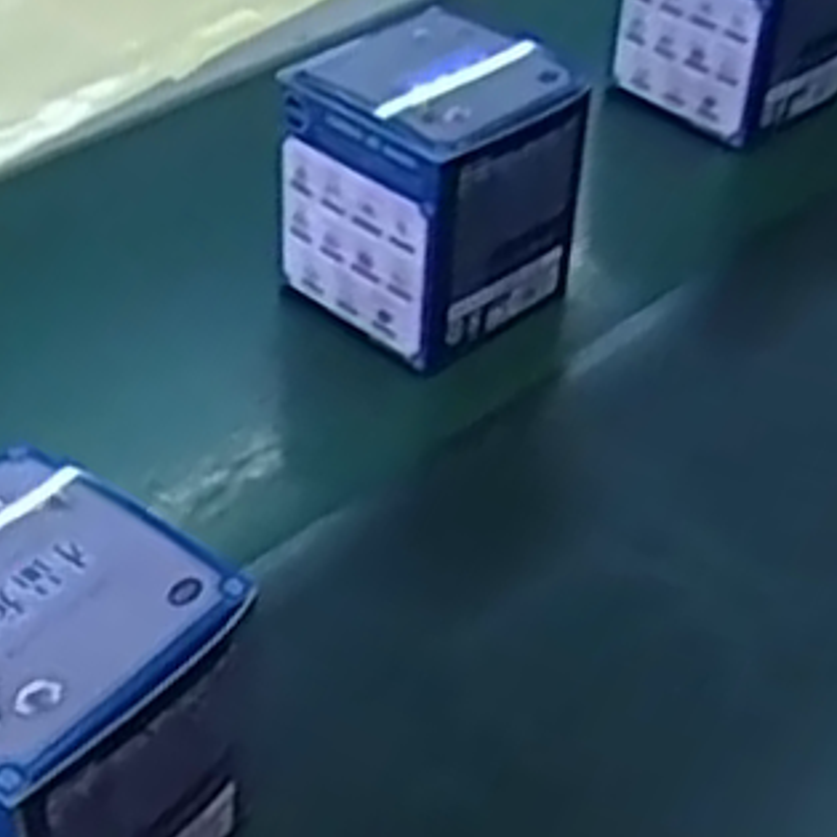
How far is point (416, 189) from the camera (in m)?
0.573
